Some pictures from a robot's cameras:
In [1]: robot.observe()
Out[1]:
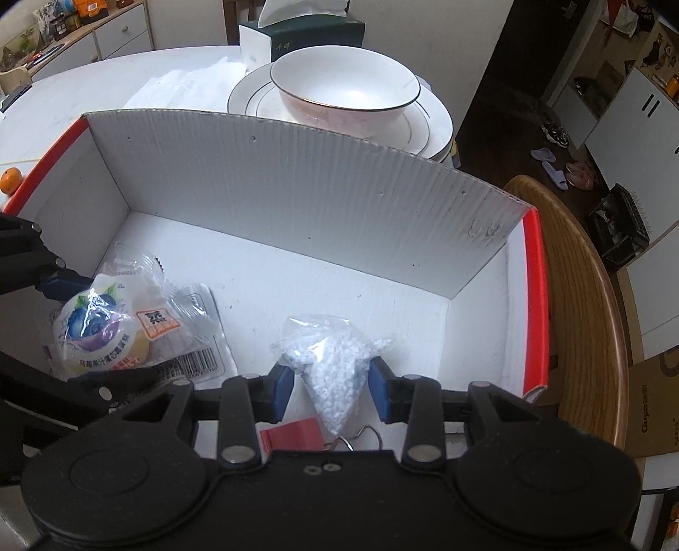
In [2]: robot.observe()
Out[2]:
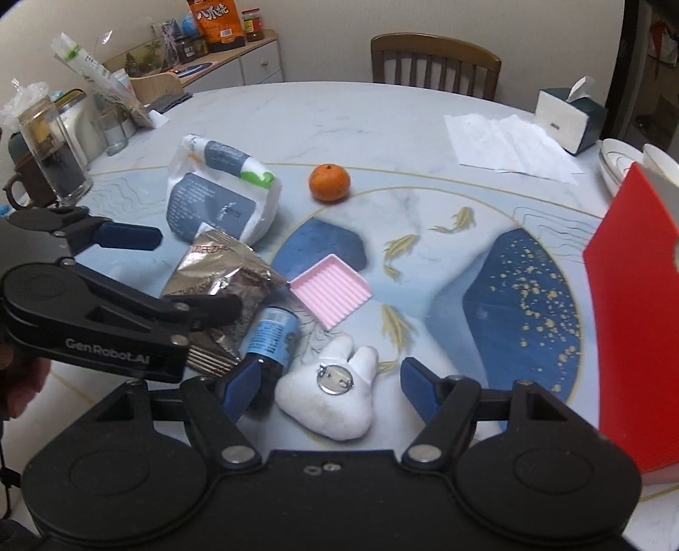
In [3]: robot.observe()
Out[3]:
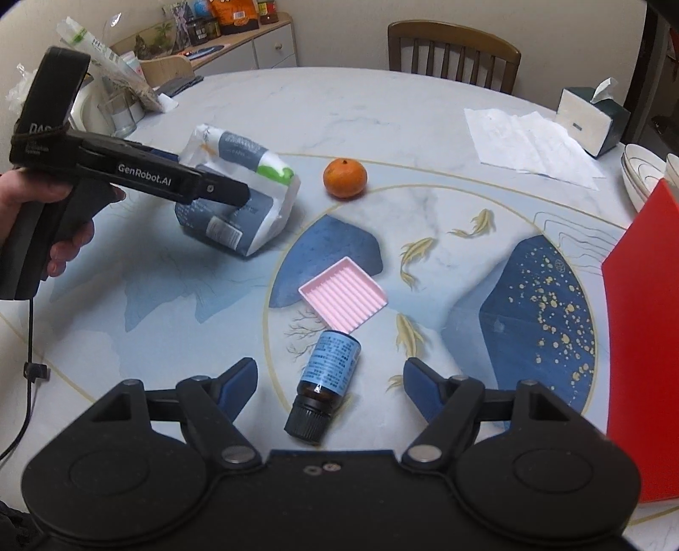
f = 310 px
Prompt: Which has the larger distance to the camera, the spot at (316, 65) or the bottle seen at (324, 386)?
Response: The spot at (316, 65).

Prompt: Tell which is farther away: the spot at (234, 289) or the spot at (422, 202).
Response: The spot at (422, 202) is further.

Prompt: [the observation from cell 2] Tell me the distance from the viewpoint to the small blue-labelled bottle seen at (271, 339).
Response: Around 0.176 m.

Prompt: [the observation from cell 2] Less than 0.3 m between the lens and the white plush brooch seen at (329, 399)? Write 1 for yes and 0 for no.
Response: 1

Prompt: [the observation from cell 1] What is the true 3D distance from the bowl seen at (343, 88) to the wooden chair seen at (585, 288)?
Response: Roughly 0.288 m.

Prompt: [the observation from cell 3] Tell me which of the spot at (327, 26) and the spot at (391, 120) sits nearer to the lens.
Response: The spot at (391, 120), I think.

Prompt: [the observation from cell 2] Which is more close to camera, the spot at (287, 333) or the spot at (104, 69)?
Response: The spot at (287, 333) sits closer.

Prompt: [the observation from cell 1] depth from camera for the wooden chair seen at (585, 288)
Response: That's 0.231 m.

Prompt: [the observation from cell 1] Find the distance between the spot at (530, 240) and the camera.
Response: About 0.125 m from the camera.

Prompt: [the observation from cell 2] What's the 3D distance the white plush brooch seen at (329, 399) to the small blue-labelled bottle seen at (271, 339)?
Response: Approximately 0.049 m.

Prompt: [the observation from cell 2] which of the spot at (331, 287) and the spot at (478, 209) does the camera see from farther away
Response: It would be the spot at (478, 209).

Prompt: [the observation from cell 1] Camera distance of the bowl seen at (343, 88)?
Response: I'd say 0.232 m.

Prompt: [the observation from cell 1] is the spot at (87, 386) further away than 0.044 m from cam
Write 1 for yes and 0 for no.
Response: 1

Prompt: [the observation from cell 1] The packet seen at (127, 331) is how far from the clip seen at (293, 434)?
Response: Around 0.099 m.

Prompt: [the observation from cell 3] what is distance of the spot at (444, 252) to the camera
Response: Roughly 0.228 m.

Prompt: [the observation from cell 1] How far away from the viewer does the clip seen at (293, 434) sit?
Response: The clip seen at (293, 434) sits about 0.154 m away.

